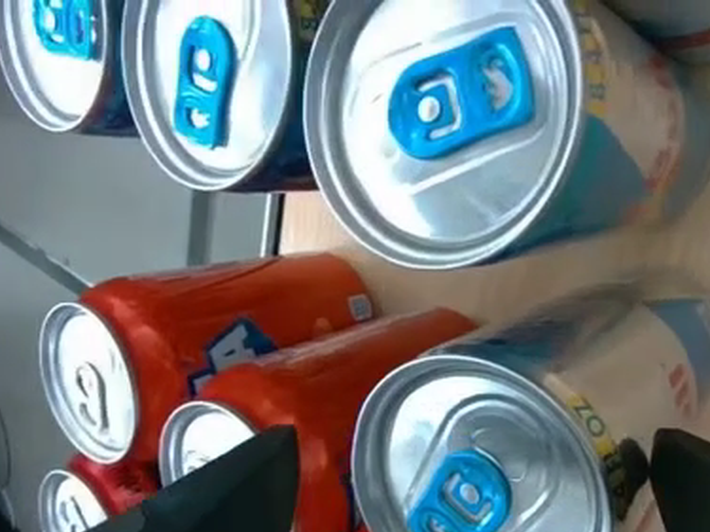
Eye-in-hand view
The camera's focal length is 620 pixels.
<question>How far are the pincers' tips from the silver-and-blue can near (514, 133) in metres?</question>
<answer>0.05 meters</answer>
